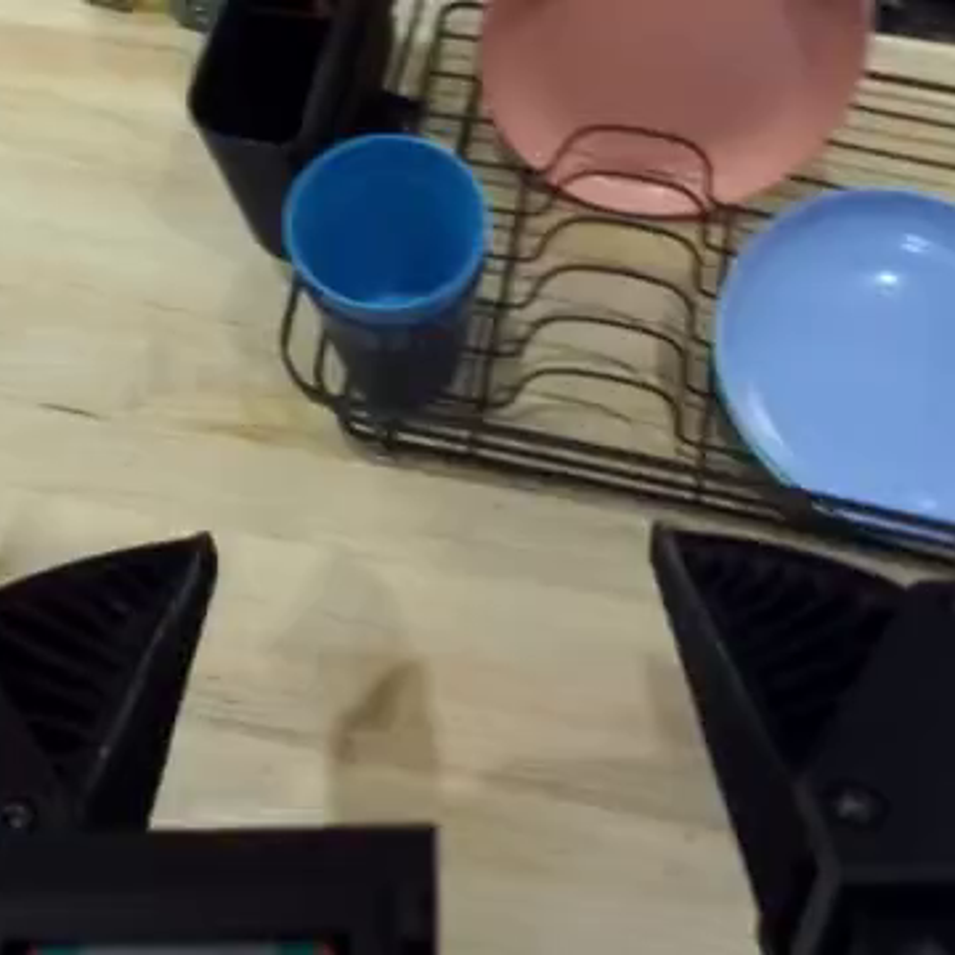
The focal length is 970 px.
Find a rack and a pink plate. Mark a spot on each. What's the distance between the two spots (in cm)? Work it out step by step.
Rack: at (576, 407), depth ≈ 48.9 cm
Pink plate: at (624, 78), depth ≈ 48.0 cm
Gap in the image plane ≈ 16.4 cm
Depth gap = 48.9 - 48.0 = 0.9 cm
Distance = √(gap in the image plane² + depth gap²) = √(16.4² + 0.9²) = 16.4 cm
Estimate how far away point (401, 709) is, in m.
0.441
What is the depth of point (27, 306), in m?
0.507
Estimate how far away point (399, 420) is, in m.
0.482
